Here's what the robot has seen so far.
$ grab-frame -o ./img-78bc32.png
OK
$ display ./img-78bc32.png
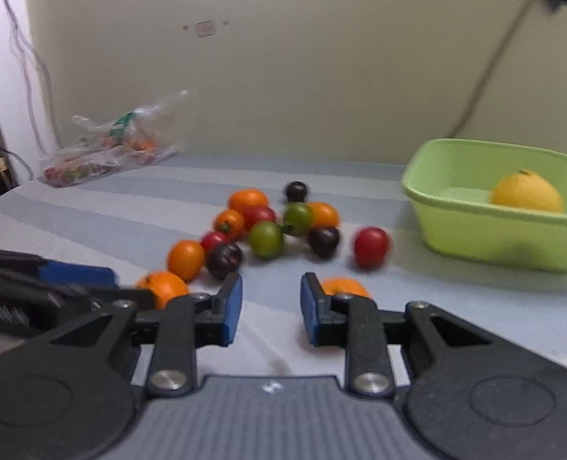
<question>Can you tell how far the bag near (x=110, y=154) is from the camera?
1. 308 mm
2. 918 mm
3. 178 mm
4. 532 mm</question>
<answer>4.</answer>
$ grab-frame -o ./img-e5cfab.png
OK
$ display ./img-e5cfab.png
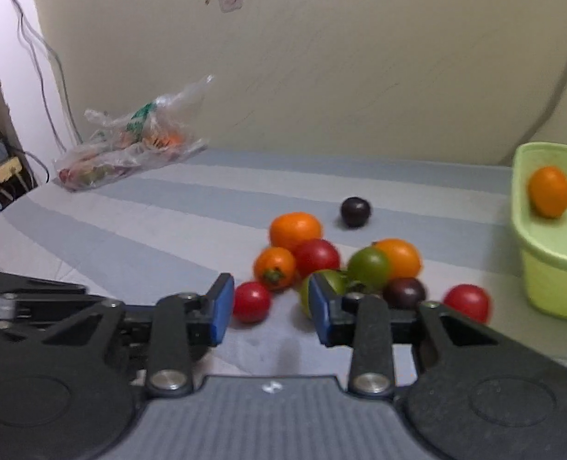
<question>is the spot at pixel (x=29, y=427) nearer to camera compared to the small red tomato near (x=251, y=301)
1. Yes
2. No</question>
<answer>1.</answer>
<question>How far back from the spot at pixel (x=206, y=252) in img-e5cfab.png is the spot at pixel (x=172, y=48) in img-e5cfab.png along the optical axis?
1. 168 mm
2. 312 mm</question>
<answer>1.</answer>
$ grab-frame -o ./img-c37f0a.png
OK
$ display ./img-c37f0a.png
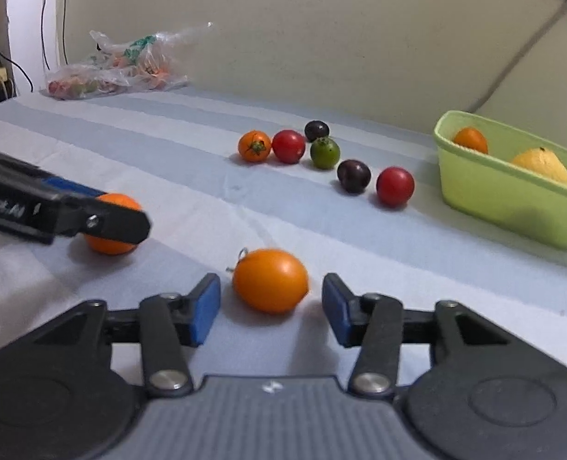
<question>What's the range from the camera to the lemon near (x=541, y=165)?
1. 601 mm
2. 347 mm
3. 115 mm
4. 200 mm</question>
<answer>4.</answer>
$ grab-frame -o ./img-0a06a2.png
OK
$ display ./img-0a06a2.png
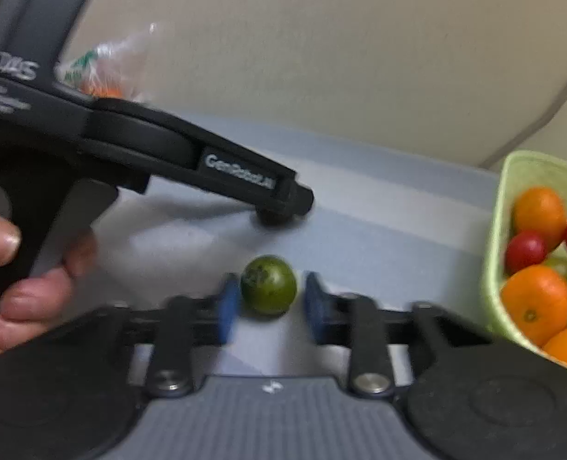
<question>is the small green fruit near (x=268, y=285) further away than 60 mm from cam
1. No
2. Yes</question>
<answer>2.</answer>
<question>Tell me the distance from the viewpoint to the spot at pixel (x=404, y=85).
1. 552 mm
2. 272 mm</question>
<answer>2.</answer>
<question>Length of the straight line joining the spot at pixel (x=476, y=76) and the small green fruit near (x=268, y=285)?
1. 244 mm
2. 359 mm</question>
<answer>1.</answer>
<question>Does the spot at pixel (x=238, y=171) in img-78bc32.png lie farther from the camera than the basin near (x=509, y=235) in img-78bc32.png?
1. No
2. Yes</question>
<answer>2.</answer>
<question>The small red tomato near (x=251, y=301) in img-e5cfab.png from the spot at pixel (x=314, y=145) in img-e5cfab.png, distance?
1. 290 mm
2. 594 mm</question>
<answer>1.</answer>
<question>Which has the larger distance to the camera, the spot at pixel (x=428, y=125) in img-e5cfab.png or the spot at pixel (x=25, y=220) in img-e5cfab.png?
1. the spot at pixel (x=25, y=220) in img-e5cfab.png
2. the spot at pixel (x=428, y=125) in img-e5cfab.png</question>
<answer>1.</answer>
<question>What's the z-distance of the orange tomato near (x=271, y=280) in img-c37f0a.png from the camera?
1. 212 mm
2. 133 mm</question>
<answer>2.</answer>
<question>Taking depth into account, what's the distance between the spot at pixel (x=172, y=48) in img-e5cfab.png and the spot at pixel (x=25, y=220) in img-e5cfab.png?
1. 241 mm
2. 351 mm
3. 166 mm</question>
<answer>2.</answer>
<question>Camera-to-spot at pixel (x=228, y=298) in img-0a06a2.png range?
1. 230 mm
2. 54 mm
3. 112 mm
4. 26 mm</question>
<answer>3.</answer>
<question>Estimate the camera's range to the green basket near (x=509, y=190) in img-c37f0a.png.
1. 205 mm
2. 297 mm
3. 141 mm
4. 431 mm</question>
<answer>1.</answer>
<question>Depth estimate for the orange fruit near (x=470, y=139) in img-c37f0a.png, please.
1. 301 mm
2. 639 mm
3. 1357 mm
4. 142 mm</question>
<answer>1.</answer>
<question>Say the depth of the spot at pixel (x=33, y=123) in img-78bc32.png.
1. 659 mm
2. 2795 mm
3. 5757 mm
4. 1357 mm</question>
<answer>1.</answer>
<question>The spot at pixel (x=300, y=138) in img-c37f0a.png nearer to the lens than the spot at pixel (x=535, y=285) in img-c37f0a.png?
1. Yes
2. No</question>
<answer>2.</answer>
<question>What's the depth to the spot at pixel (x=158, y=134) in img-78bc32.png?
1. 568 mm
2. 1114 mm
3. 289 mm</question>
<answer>1.</answer>
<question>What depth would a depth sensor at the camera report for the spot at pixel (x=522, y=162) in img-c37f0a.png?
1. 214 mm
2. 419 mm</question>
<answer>1.</answer>
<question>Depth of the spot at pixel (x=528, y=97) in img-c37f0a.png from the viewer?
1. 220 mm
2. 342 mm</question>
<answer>2.</answer>
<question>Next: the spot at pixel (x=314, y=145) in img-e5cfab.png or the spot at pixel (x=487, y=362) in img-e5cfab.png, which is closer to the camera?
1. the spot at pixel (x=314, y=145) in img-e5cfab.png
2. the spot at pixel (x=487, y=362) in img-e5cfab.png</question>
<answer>2.</answer>
